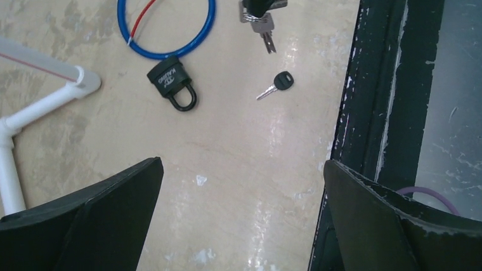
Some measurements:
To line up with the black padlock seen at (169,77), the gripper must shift left.
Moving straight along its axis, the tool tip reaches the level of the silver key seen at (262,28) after 13 cm.
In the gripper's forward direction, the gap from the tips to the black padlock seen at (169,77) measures 25 cm.
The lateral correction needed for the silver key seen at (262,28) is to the right.
